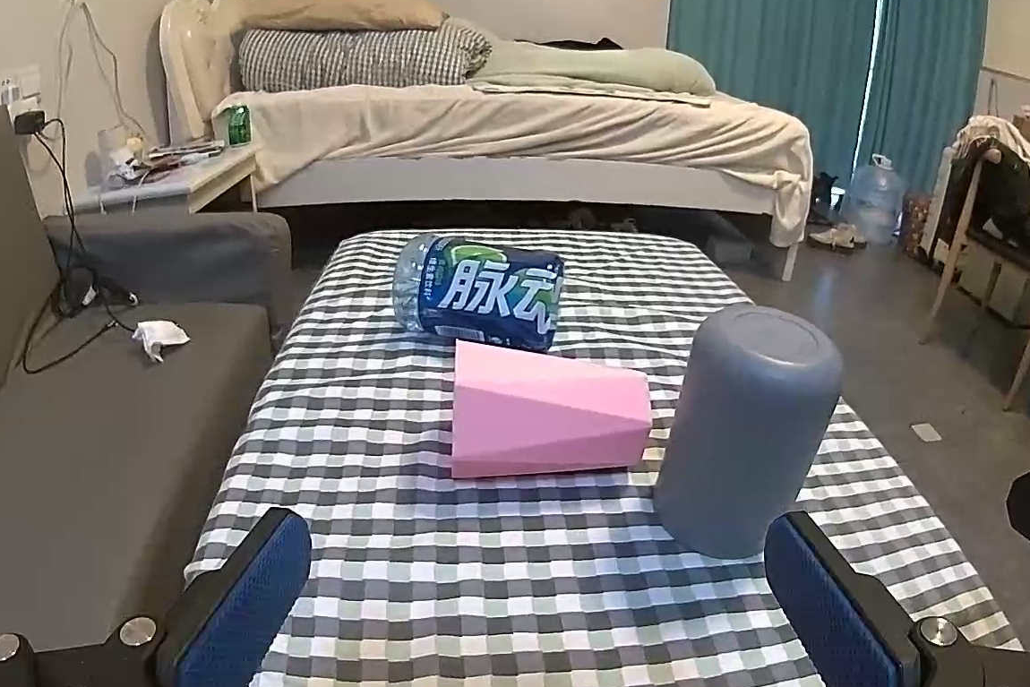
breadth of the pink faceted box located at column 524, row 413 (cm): 6
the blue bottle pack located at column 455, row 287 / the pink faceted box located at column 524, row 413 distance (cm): 14
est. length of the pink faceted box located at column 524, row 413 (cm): 9
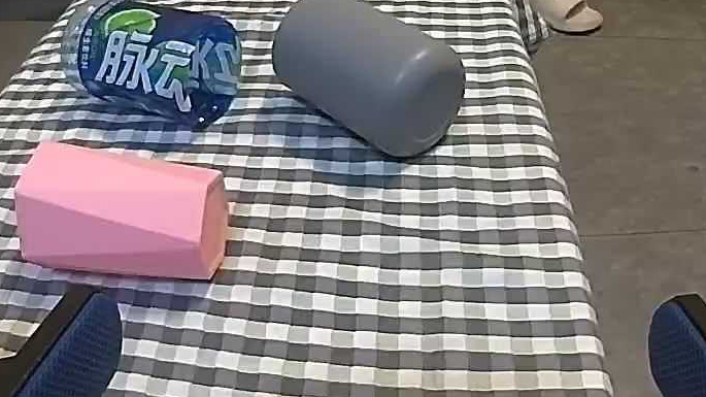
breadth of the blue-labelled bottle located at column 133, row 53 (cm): 7
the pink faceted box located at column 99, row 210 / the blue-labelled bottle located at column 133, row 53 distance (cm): 13
